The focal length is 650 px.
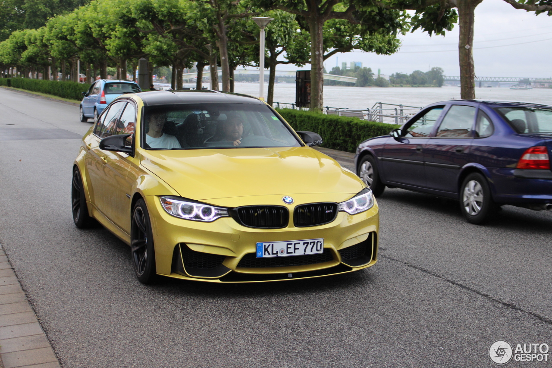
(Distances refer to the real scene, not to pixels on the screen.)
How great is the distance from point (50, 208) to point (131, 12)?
36.3 metres

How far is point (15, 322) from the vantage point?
426 centimetres

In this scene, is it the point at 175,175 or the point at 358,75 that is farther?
the point at 358,75

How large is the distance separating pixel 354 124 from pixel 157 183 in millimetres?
12324

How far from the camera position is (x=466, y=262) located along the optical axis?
19.5 ft

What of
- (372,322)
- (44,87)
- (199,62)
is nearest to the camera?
(372,322)

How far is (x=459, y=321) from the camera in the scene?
14.2 ft

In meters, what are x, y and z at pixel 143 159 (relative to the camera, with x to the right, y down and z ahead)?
(-1.11, -0.20, 5.45)

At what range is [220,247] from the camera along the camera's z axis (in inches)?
179

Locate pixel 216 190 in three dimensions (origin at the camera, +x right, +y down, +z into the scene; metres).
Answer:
(-0.43, 0.04, 4.71)

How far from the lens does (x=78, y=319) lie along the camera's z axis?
14.2 ft

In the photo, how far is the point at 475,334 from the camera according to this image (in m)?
4.07

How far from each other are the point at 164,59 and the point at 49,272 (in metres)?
39.0

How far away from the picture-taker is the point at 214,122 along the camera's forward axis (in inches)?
237

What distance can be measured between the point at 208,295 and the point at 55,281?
1.32 m

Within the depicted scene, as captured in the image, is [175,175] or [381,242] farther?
[381,242]

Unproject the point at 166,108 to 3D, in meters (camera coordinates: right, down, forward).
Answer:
(-1.01, -0.70, 6.03)

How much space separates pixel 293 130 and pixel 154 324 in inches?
106

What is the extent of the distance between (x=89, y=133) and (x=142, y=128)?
2069 millimetres

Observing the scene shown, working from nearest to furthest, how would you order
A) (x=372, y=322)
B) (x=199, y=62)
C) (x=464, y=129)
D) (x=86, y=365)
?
(x=86, y=365) → (x=372, y=322) → (x=464, y=129) → (x=199, y=62)

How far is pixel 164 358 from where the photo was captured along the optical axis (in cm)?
367

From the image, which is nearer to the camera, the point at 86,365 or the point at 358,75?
the point at 86,365

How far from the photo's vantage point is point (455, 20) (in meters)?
18.6
